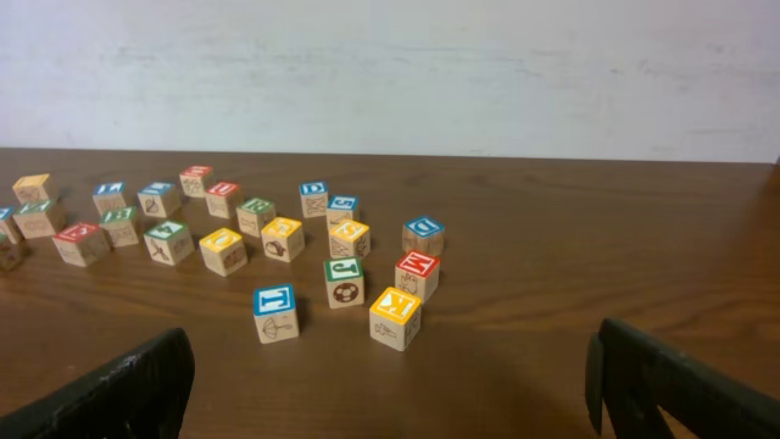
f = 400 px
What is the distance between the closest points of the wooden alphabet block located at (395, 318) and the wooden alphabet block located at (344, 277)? Approximately 3 cm.
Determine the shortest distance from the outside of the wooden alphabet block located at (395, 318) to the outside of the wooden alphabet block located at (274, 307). Approximately 5 cm.
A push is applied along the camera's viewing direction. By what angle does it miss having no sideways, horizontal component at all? Approximately 58°.
